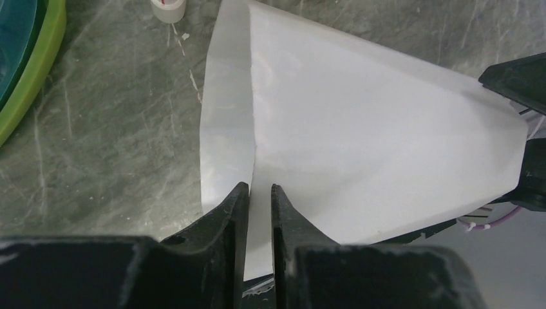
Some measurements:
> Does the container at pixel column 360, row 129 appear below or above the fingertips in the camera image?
Above
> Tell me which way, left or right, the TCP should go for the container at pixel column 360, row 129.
Right
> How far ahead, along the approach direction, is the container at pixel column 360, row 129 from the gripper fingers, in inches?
About 1.7 inches
